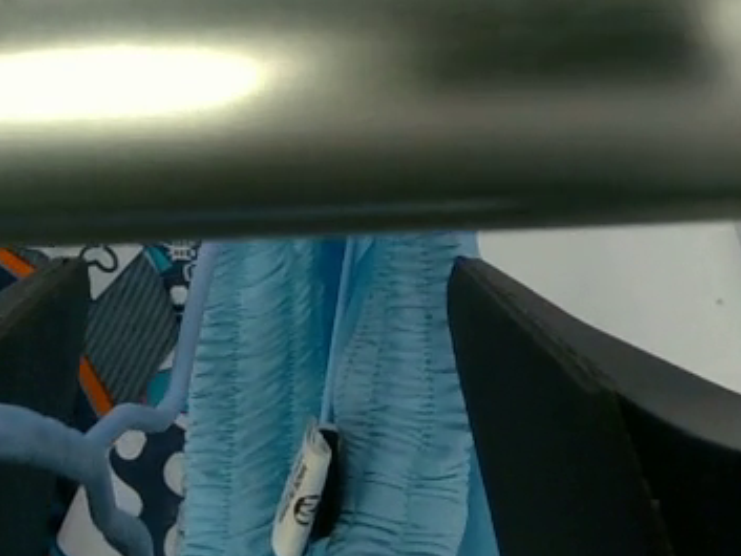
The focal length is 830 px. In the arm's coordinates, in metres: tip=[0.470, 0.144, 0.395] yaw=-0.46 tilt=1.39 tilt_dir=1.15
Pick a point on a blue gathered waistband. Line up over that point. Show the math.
Blue gathered waistband: at (391, 479)
Going straight down, the gripper lands at: (329, 385)
Offset right in the image ≈ 0.015 m
Offset up in the image ≈ -0.025 m
Image right, in the arm's axes = (cos(yaw), sin(yaw)) = (cos(-0.46), sin(-0.46)) = (0.896, -0.444)
Image up, in the arm's axes = (-sin(yaw), cos(yaw)) = (0.444, 0.896)
Move = offset right × image right + offset up × image up = 0.015 × (0.896, -0.444) + (-0.025) × (0.444, 0.896) = (0.002, -0.029) m
Target = tip + move = (0.470, 0.144) + (0.002, -0.029) = (0.472, 0.115) m
Length of the move = √(0.002² + (-0.029)²) = 0.029 m
Lined up to begin with (within 0.02 m)? 0.029 ≥ 0.02, so no
